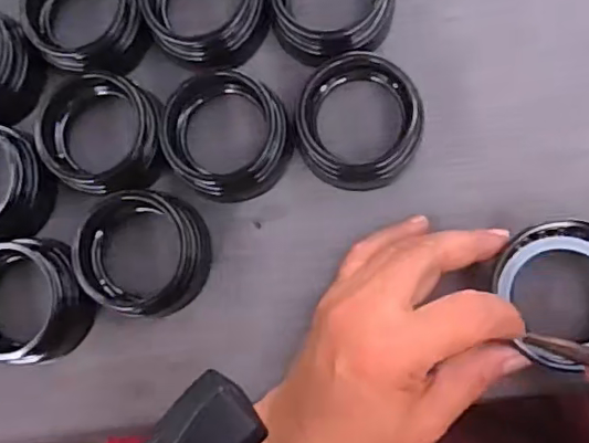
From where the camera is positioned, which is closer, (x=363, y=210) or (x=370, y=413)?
(x=370, y=413)

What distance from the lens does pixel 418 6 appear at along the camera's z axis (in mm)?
345

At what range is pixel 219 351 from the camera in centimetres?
33.2

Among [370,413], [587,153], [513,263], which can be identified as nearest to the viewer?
[370,413]

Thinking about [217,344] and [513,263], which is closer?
[513,263]

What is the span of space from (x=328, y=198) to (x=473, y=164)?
79mm

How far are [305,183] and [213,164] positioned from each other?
0.051m

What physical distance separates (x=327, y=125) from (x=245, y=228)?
0.071 m

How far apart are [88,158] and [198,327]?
0.113m

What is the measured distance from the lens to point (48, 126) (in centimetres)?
33.6

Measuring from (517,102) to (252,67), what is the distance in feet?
0.474

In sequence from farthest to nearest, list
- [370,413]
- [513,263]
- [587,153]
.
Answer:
1. [587,153]
2. [513,263]
3. [370,413]

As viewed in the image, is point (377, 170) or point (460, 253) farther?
point (377, 170)

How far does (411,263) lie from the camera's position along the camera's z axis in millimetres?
276

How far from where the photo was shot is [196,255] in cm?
33.6

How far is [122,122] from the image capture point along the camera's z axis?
1.169 feet

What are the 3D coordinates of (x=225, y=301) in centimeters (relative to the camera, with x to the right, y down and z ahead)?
(-3.7, 4.3, 33.6)

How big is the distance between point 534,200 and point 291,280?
0.134m

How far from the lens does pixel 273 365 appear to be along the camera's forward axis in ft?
1.068

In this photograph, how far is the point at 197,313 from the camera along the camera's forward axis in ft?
1.105

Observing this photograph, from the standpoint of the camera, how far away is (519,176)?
329mm

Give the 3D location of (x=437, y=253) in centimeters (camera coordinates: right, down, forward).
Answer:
(6.3, 1.4, 27.8)

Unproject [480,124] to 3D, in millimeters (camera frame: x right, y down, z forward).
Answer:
(99, -52, 334)
